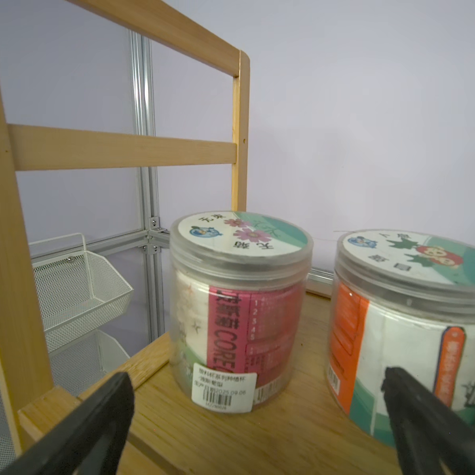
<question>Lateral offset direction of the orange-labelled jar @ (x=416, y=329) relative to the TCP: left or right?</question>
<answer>right</answer>
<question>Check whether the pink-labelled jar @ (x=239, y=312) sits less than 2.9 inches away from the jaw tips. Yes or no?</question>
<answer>yes</answer>
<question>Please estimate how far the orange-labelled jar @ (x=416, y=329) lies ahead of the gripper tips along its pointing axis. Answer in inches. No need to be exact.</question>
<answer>1 inch</answer>
